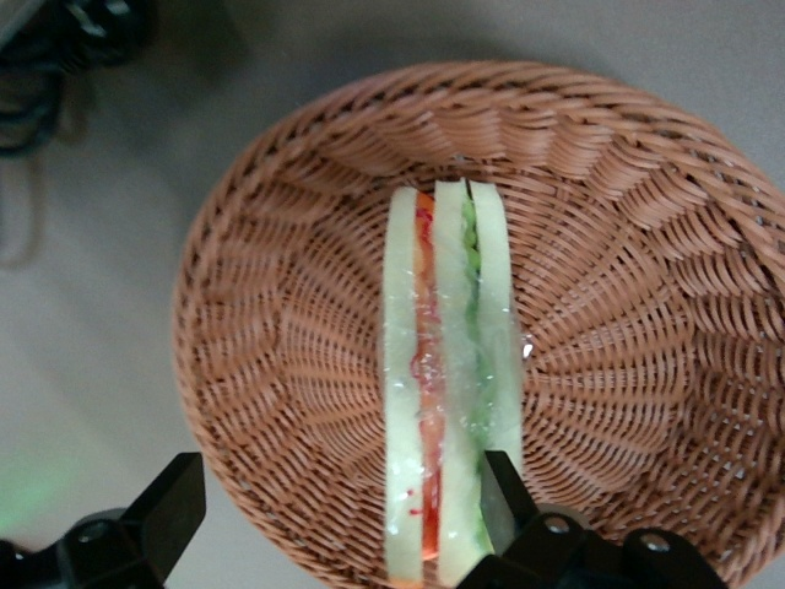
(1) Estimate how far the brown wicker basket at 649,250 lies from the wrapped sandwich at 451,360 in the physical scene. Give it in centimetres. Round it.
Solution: around 11 cm
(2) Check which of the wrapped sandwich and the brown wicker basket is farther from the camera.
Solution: the brown wicker basket
